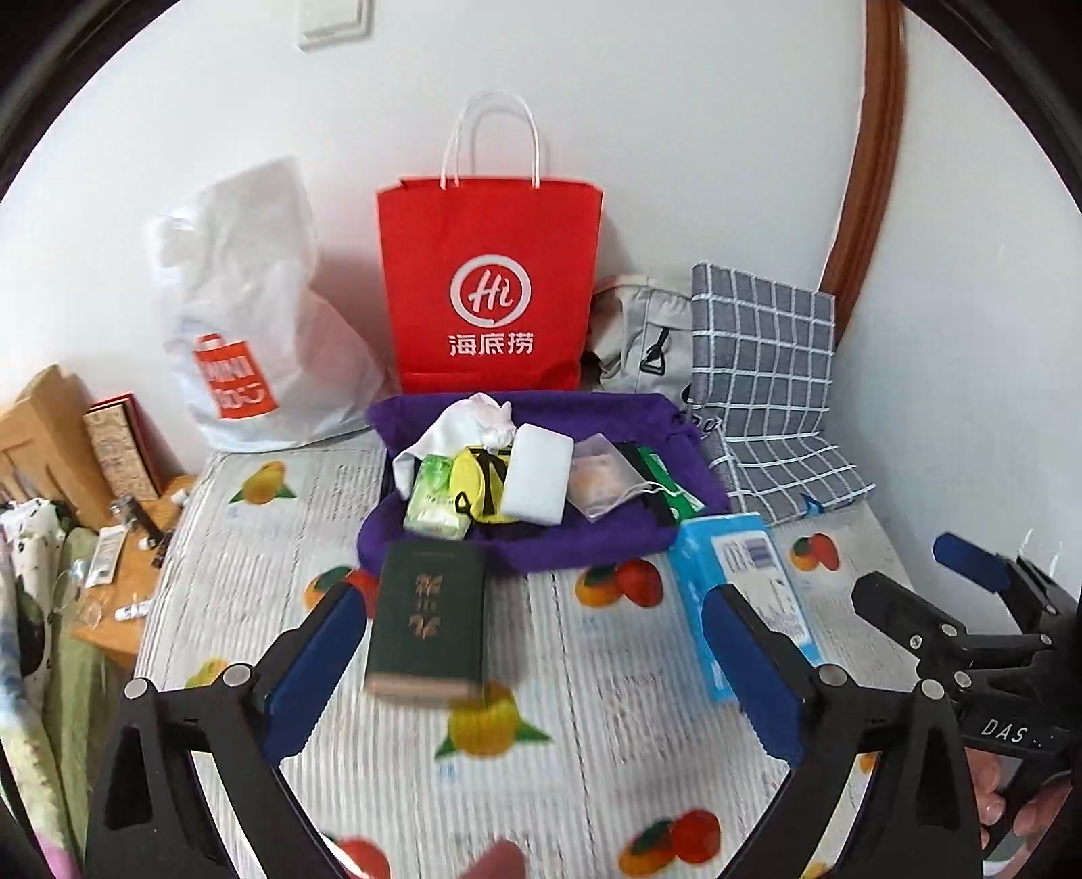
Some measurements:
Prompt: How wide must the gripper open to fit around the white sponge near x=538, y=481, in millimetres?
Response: About 54mm

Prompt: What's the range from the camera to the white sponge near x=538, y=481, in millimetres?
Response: About 359mm

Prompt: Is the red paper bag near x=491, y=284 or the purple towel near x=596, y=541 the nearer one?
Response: The purple towel

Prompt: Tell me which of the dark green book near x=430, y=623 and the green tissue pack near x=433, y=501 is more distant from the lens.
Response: The green tissue pack

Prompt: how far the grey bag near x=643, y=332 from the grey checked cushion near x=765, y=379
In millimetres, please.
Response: About 170mm

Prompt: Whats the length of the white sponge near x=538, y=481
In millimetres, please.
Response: About 84mm

